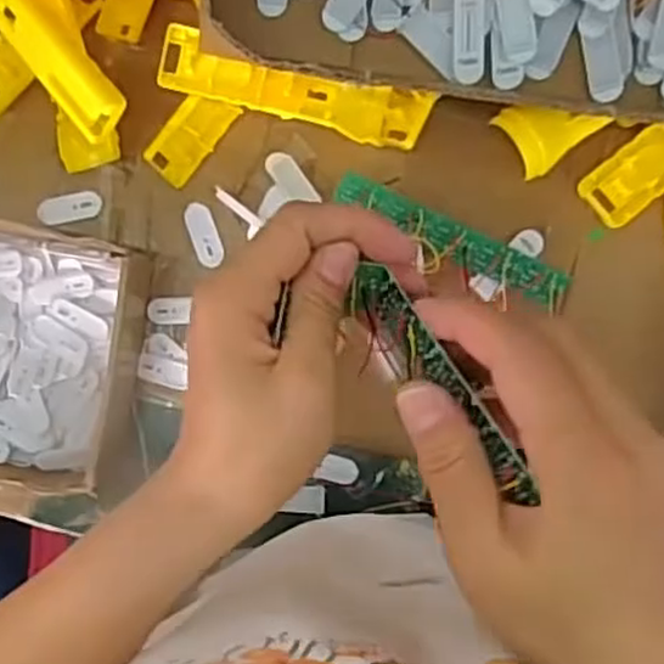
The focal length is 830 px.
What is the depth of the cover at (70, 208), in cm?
65.5
